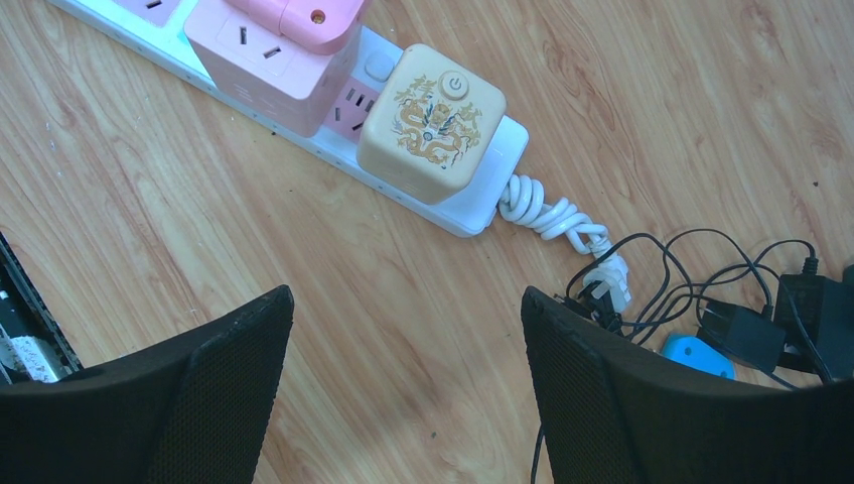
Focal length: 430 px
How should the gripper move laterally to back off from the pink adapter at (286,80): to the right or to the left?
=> Right
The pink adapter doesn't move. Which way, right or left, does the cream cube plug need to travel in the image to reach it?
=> Left
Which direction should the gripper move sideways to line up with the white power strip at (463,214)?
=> Right
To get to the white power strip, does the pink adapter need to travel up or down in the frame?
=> Down
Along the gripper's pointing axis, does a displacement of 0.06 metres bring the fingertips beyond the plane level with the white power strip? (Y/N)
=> N
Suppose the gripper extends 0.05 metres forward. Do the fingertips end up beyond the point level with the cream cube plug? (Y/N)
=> N
